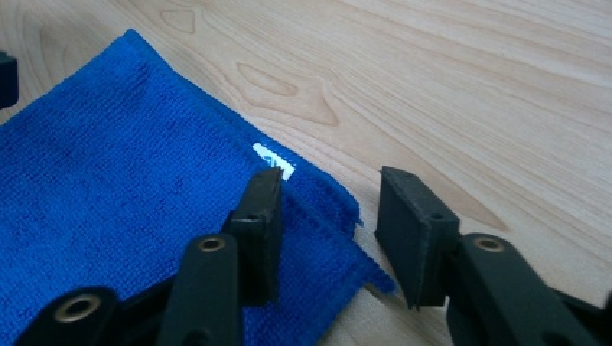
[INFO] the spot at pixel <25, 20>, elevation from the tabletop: 0.0 centimetres
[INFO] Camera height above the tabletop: 10.9 centimetres
